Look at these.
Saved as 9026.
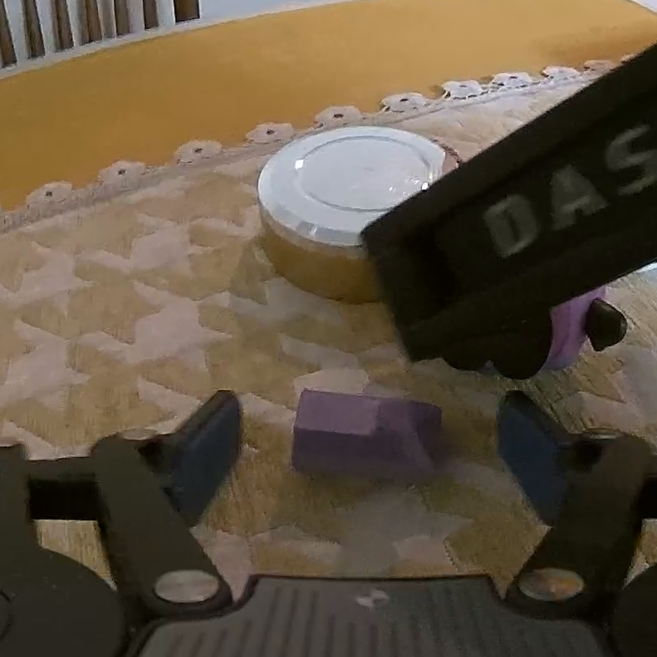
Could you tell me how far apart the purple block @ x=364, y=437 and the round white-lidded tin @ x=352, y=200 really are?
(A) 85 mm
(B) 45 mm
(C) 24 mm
A
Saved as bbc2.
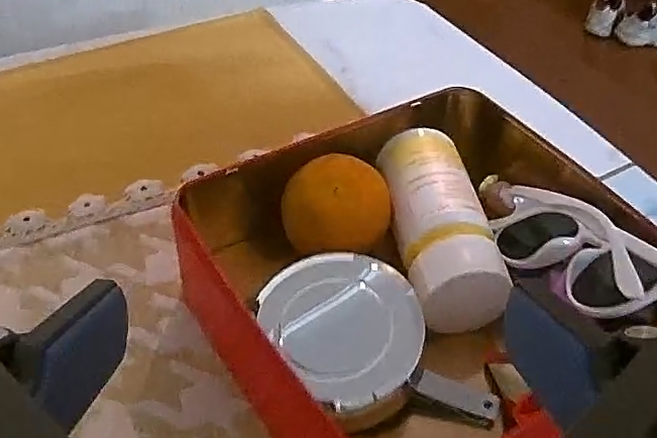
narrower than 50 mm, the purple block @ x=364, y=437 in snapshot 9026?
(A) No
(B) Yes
B
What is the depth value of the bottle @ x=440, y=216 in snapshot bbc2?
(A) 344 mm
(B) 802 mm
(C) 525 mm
A
